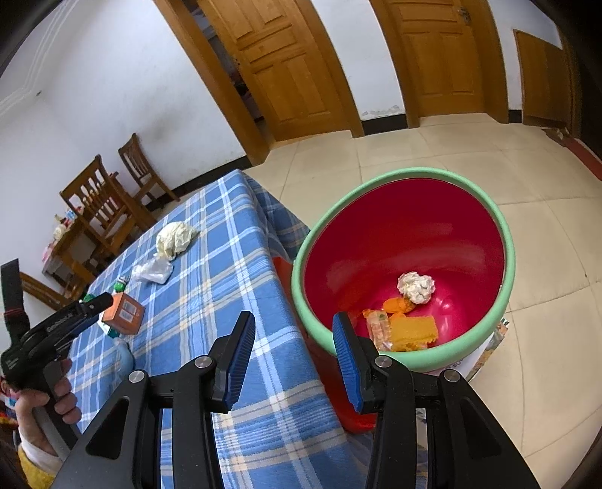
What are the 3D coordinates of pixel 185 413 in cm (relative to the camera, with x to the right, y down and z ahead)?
(-3.1, 4.5, 5.0)

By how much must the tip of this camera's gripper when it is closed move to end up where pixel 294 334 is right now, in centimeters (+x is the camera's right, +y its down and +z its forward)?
(-0.2, 2.2, 4.1)

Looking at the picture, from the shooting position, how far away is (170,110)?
1.489 metres

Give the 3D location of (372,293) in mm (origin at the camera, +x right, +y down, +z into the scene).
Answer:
(146, 70, 423)

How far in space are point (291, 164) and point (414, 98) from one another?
3.539 ft

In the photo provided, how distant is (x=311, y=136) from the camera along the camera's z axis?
1.887m

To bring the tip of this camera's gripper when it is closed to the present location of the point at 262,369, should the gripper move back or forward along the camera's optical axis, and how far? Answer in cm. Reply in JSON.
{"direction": "forward", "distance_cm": 3.0}

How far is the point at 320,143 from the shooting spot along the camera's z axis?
171.2cm

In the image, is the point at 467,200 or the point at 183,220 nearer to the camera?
the point at 467,200

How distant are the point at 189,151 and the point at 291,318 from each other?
7.152 feet

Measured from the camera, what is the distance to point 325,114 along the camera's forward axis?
167.7cm

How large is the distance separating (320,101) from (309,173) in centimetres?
74.6

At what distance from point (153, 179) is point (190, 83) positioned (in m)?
1.049

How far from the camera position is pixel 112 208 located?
1213 millimetres

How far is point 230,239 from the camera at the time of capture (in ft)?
0.947

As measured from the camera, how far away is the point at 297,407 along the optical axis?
0.429 feet

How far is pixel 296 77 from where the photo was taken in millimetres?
1471

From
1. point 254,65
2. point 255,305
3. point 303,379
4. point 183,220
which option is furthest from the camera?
point 254,65

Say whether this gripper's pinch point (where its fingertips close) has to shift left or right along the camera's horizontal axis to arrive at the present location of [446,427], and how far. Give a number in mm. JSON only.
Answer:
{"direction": "right", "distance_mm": 43}

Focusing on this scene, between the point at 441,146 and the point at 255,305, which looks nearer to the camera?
the point at 255,305

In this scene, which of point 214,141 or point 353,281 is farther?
point 214,141

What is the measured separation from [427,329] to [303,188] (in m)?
1.175

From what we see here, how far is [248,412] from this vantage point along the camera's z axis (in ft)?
0.456

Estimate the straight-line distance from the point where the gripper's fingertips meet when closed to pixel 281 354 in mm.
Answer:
49

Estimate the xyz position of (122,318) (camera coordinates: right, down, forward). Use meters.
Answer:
(-0.227, 0.080, 0.235)

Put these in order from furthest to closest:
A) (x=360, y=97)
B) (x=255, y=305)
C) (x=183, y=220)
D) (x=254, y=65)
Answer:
(x=254, y=65) > (x=360, y=97) > (x=183, y=220) > (x=255, y=305)

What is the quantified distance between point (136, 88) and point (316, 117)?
5.503 feet
